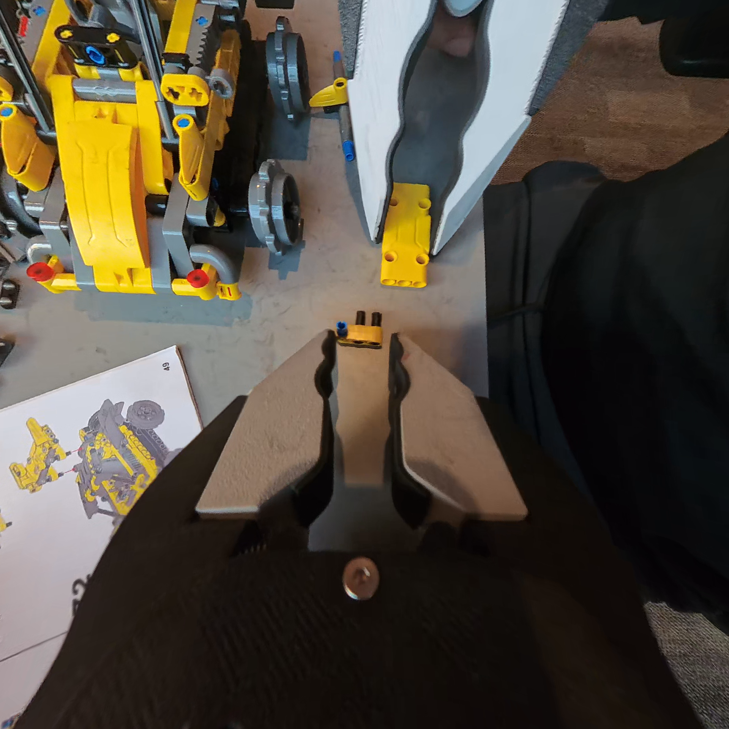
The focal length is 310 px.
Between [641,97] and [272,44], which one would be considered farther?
[641,97]

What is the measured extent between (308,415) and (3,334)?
0.18 m

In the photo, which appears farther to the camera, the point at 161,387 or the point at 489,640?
the point at 161,387

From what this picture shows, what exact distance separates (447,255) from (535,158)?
1133mm

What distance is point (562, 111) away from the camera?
1020 mm

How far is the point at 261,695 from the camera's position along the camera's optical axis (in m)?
0.04

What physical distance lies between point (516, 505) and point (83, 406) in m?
0.18

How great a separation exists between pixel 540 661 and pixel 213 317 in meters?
0.17

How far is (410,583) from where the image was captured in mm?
49

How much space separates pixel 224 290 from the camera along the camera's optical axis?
14.0 cm

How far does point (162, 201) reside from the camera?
12.4cm

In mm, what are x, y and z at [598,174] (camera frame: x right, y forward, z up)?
(232, 304, 189)

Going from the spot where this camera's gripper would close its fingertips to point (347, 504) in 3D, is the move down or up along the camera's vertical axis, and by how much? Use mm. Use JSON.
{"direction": "down", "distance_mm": 79}

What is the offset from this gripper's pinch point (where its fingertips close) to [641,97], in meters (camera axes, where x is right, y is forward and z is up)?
(0.938, 0.885, 0.892)

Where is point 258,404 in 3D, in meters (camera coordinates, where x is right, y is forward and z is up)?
(-0.032, 0.091, -0.012)

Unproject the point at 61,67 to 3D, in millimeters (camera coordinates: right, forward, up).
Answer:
(-120, 121, 117)

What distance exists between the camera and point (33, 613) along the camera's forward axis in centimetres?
12.3

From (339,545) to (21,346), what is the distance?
0.596ft

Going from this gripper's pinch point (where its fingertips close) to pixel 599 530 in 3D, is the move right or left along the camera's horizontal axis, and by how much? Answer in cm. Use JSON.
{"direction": "right", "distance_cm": 4.7}

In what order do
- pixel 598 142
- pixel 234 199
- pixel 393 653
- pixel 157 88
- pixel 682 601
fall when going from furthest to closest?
1. pixel 598 142
2. pixel 682 601
3. pixel 234 199
4. pixel 157 88
5. pixel 393 653

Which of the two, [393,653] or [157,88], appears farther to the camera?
[157,88]

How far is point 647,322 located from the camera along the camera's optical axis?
0.625 feet

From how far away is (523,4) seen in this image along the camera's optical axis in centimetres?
10.5

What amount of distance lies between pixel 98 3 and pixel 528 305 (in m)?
0.30

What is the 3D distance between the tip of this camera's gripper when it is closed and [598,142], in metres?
1.35

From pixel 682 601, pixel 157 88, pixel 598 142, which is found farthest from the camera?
pixel 598 142

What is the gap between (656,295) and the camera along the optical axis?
18.8 centimetres
